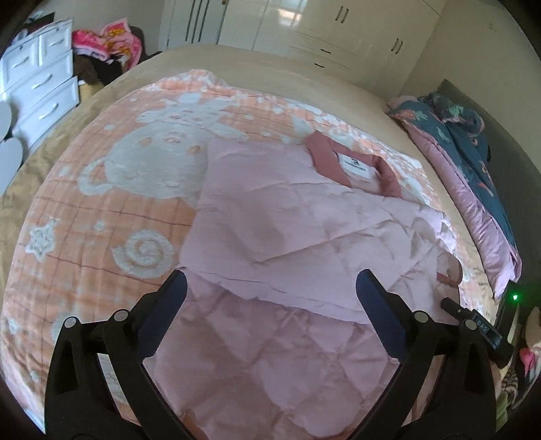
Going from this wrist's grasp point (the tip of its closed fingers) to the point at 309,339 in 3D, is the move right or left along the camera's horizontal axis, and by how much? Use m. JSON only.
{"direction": "right", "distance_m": 0.040}

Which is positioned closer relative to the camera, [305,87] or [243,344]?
[243,344]

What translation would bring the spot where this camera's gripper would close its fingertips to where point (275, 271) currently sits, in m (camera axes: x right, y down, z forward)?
(0.005, 0.016, 0.054)

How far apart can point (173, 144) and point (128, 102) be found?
23.3cm

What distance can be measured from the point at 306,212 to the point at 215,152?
15.6 cm

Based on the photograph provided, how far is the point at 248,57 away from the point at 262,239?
118.8 cm

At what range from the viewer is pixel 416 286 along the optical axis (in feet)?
0.753

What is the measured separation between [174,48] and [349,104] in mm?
1035

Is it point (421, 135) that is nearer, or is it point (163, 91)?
point (163, 91)

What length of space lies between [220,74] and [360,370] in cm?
87.6

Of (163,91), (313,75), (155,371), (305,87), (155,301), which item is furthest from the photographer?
(313,75)

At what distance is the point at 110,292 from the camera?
0.166m

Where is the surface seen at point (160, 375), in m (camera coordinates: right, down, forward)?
(-0.094, 0.137, 0.120)

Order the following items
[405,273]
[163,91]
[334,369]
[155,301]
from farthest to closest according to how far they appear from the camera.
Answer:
1. [163,91]
2. [405,273]
3. [334,369]
4. [155,301]

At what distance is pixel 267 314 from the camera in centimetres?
18.9

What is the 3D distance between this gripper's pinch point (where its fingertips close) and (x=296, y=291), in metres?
0.065

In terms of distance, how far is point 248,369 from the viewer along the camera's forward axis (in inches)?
5.87

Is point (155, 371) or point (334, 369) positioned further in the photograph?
point (334, 369)

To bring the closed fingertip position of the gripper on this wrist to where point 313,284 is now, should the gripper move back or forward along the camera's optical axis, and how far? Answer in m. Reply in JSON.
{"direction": "forward", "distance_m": 0.055}

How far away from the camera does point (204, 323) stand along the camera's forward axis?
6.49 inches

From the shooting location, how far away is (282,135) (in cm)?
44.6

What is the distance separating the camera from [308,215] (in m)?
0.229

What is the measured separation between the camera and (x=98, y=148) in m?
0.264

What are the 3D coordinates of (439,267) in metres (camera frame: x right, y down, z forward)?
(0.301, 0.092, 0.271)

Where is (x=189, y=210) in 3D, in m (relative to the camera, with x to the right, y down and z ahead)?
(-0.109, -0.008, 0.268)

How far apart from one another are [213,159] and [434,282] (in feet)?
1.288
